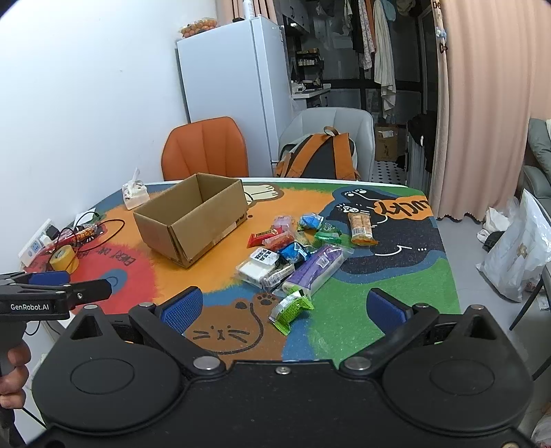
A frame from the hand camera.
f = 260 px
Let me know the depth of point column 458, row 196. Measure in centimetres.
From where the picture was taken, point column 458, row 196 is about 159.6 centimetres away.

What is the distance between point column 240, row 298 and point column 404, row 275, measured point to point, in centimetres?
From point column 240, row 298 to point column 404, row 275 it is 27.4 centimetres.

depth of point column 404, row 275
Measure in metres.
The depth of point column 404, row 275 is 0.392 metres.

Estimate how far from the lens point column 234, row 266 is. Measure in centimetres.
The camera is separated from point column 234, row 266 by 46.7 centimetres.

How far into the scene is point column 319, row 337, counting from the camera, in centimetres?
Relative to the camera, point column 319, row 337 sits at a depth of 32.0 centimetres.

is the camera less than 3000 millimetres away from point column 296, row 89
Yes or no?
Yes.

